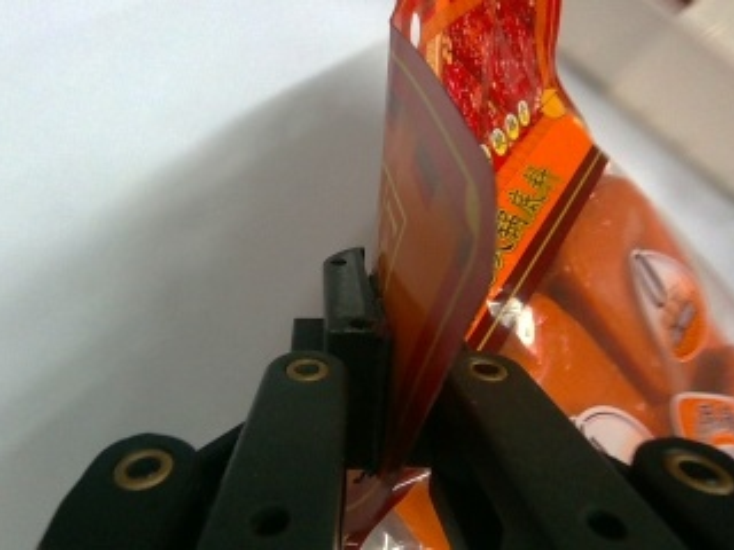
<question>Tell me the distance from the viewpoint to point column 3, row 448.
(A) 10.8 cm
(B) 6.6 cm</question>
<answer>(A) 10.8 cm</answer>
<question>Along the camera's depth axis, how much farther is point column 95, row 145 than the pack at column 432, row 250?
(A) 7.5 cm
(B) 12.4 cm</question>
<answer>(A) 7.5 cm</answer>
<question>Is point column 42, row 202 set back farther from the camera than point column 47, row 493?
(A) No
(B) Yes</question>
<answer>(B) Yes</answer>
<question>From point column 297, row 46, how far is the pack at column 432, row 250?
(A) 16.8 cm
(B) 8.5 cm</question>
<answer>(A) 16.8 cm</answer>
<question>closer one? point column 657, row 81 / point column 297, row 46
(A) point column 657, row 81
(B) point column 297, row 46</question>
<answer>(B) point column 297, row 46</answer>
